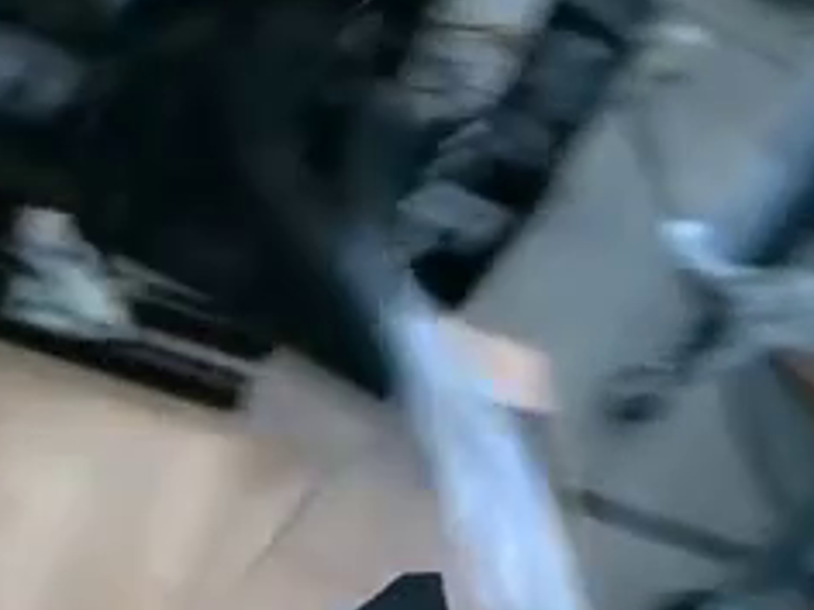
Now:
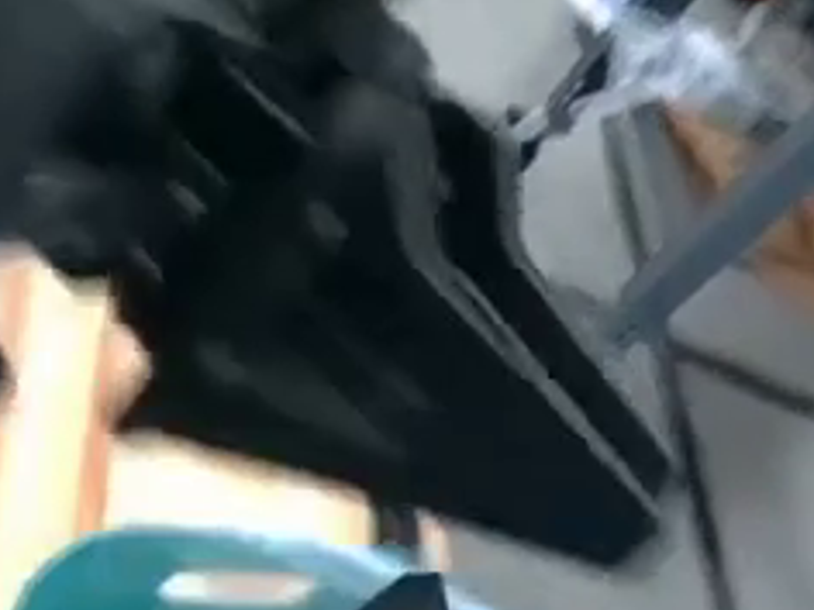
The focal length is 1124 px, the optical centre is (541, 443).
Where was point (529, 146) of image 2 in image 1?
[653, 399]
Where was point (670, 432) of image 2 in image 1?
out of view
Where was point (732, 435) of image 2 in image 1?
out of view
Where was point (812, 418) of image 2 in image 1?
out of view
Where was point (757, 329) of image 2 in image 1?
out of view
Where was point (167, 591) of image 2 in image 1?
out of view
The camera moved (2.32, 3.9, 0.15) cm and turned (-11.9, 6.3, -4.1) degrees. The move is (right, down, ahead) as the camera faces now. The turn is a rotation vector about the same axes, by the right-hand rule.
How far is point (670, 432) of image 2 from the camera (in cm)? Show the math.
In image 1: out of view, so can't triangulate
Estimated depth ≈ 212.8 cm
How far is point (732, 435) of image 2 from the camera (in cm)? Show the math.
In image 1: out of view, so can't triangulate
Estimated depth ≈ 225.0 cm
